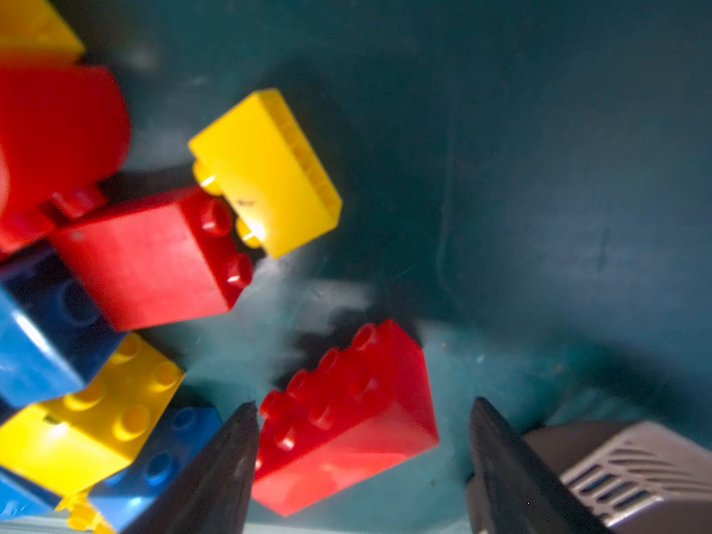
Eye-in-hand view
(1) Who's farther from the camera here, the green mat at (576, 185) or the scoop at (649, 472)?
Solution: The scoop.
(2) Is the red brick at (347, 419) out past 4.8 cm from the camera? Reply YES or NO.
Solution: YES.
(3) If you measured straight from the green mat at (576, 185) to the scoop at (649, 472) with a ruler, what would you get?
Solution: Approximately 12.4 cm.
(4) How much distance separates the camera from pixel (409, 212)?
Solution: Approximately 8.7 cm.
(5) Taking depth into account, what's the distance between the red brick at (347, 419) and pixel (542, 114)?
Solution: Approximately 9.1 cm.
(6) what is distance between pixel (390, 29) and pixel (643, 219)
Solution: Approximately 8.6 cm.
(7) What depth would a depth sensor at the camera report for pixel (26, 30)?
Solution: Approximately 6.0 cm.
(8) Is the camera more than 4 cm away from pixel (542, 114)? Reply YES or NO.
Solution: YES.
